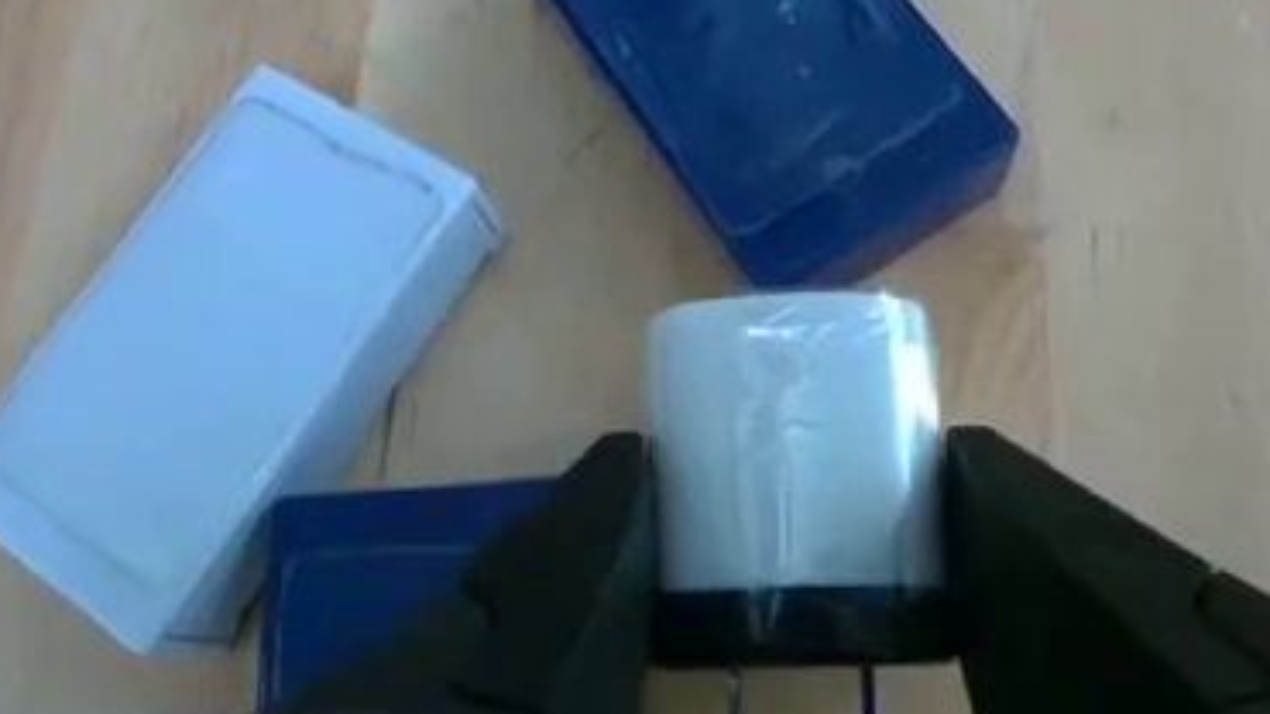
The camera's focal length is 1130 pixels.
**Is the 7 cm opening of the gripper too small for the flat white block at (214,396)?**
no

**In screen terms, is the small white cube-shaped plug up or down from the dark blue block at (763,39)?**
down

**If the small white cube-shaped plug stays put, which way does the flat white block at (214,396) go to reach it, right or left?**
right

